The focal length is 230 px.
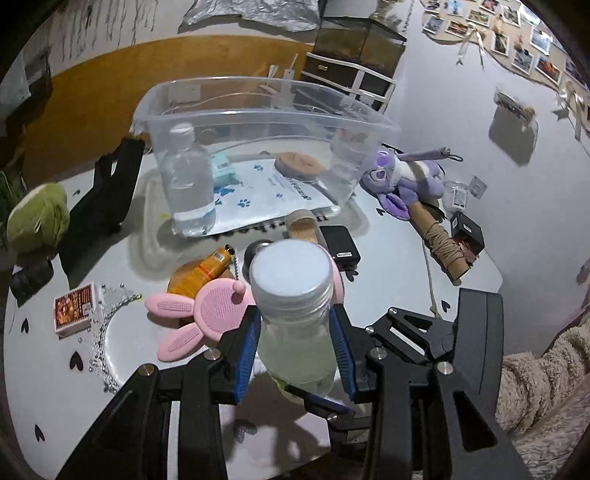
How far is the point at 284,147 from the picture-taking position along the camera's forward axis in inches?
10.22

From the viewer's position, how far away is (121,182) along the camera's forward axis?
23.8 cm

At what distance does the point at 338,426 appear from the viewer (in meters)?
0.125

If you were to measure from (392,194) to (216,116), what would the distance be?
45.0 cm

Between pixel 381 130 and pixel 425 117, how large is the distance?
534 mm

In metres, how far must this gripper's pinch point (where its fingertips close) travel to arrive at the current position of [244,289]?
0.129

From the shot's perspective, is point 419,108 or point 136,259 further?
point 419,108

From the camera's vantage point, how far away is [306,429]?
0.661 ft

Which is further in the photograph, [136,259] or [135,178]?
[136,259]

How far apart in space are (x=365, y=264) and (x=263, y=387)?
0.256m

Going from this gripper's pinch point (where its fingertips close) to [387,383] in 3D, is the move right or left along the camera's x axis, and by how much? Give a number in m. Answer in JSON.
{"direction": "right", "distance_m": 0.030}

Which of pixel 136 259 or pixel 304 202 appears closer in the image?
pixel 136 259

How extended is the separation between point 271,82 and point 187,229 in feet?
1.111

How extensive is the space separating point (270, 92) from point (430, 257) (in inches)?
19.22

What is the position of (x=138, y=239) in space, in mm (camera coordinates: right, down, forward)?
(-256, -22, 310)

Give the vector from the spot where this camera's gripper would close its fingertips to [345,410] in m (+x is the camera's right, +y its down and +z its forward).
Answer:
(0.039, 0.082, 0.005)

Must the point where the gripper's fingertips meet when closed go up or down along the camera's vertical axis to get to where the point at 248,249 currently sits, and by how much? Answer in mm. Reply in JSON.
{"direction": "up", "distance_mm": 39}

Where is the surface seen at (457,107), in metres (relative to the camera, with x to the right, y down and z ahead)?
(0.514, -0.456, 0.454)

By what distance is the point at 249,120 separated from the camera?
0.198m

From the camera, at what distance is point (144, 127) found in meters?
0.160

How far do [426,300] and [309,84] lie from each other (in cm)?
50.3

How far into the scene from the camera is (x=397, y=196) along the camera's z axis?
497 mm

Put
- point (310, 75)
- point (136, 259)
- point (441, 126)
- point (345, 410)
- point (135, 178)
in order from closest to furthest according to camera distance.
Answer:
point (345, 410)
point (135, 178)
point (136, 259)
point (441, 126)
point (310, 75)

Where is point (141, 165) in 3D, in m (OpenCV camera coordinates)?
(-0.372, -0.215, 0.435)

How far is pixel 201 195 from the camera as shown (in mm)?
275

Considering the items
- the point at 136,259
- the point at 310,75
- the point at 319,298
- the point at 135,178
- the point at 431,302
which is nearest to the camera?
the point at 319,298

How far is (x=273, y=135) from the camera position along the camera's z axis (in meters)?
0.237
